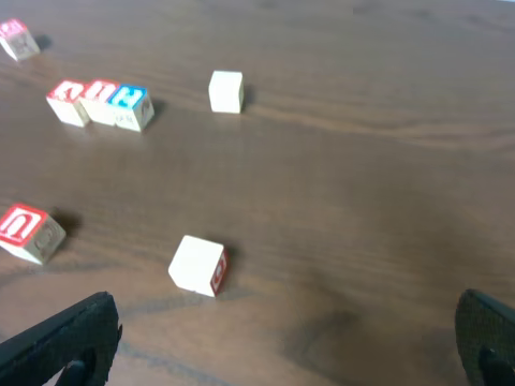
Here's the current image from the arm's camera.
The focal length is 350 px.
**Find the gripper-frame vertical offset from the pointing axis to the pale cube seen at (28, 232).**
Down: 5.9 centimeters

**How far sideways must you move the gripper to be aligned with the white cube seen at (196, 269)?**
Left: 5.8 centimeters

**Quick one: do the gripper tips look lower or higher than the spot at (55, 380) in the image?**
Higher

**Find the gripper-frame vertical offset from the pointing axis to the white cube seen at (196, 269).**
Down: 7.5 centimeters

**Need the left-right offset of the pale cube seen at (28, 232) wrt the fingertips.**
Left: 18.4 centimeters

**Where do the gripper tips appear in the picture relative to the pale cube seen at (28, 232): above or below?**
Below

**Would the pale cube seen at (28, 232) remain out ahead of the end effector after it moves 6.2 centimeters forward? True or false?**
True

